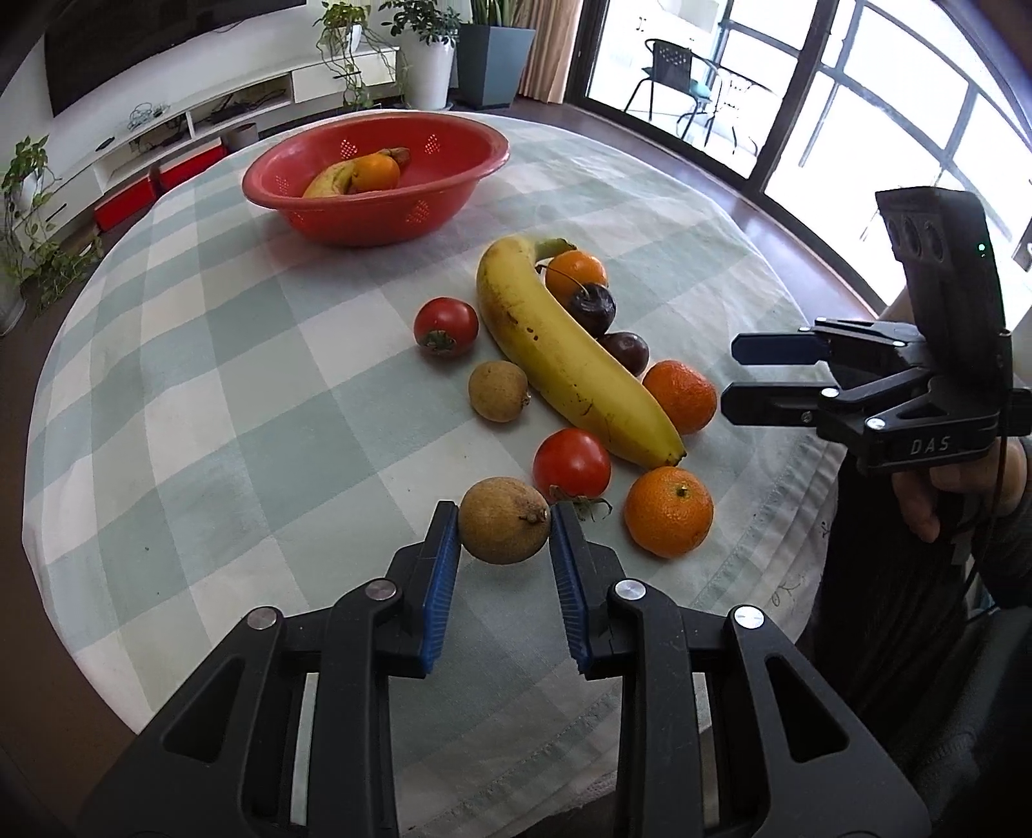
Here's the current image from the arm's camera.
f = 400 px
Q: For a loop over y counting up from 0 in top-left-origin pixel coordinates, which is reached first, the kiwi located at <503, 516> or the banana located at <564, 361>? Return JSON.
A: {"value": "the banana"}
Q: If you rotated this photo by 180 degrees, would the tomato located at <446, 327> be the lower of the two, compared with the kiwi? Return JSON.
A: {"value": "yes"}
